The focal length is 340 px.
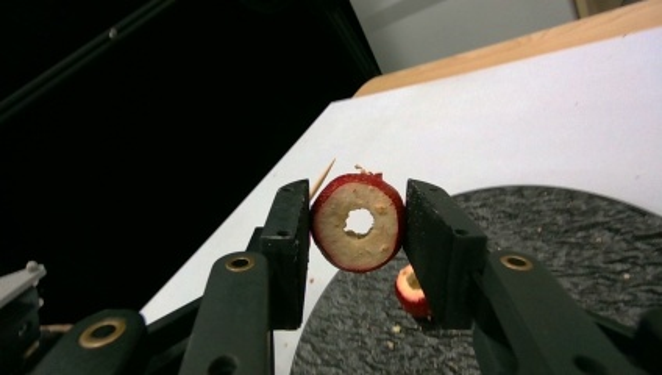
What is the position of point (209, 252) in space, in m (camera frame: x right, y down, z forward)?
(-0.163, 0.088, 0.459)

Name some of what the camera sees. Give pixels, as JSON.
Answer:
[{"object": "cored red slice", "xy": [358, 221]}]

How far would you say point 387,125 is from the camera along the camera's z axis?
41.7cm

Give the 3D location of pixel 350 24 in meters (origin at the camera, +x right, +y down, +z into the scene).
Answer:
(0.083, -0.668, 1.388)

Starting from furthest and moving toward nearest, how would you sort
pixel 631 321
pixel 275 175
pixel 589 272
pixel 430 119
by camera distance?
pixel 275 175 → pixel 430 119 → pixel 589 272 → pixel 631 321

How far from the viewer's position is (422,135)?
1.161ft

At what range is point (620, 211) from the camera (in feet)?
0.522

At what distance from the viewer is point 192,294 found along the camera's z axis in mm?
402

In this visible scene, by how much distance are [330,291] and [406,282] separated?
6.4 centimetres

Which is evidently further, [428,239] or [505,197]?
[505,197]

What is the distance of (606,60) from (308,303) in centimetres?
30.8

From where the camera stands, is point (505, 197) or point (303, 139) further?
point (303, 139)

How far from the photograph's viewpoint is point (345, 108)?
0.549m

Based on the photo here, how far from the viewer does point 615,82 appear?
24.7 centimetres

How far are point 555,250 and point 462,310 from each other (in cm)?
13.0

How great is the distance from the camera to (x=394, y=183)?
321 mm

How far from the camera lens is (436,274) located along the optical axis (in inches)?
3.08

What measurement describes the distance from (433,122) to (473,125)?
55mm
